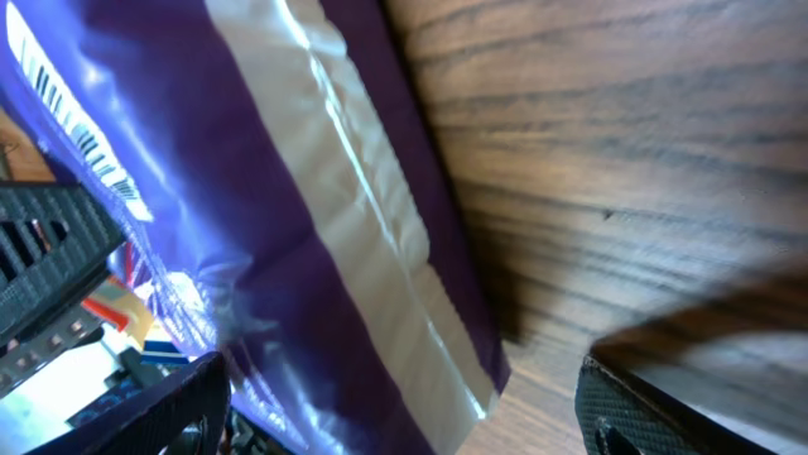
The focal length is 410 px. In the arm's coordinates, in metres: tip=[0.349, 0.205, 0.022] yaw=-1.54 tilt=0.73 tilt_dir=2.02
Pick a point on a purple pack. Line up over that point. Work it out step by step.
Purple pack: pixel (222, 111)
Going straight down, the gripper lands at: (399, 375)
Offset right in the picture ≈ -0.028 m
Offset up in the picture ≈ 0.060 m
Picture right, in the arm's axes = (cos(yaw), sin(yaw)) = (cos(-1.54), sin(-1.54)) = (0.031, -1.000)
Picture up, in the arm's axes = (-sin(yaw), cos(yaw)) = (1.000, 0.031)
Move = offset right * picture right + offset up * picture up = -0.028 * (0.031, -1.000) + 0.060 * (1.000, 0.031) = (0.059, 0.030) m
Goal = tip + move = (0.349, 0.205) + (0.059, 0.030) = (0.408, 0.235) m
Length of the move = sqrt(0.059^2 + 0.030^2) = 0.066 m
Lined up before the move (within 0.02 m)? 0.066 >= 0.02, so no
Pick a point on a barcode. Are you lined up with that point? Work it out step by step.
Barcode: pixel (48, 86)
Going straight down, the gripper lands at: (399, 375)
Offset right in the picture ≈ -0.052 m
Offset up in the picture ≈ 0.063 m
Picture right, in the arm's axes = (cos(yaw), sin(yaw)) = (cos(-1.54), sin(-1.54)) = (0.031, -1.000)
Picture up, in the arm's axes = (-sin(yaw), cos(yaw)) = (1.000, 0.031)
Move = offset right * picture right + offset up * picture up = -0.052 * (0.031, -1.000) + 0.063 * (1.000, 0.031) = (0.061, 0.054) m
Goal = tip + move = (0.349, 0.205) + (0.061, 0.054) = (0.410, 0.259) m
Length of the move = sqrt(0.061^2 + 0.054^2) = 0.081 m
Lined up (within 0.02 m)? 0.081 >= 0.02, so no
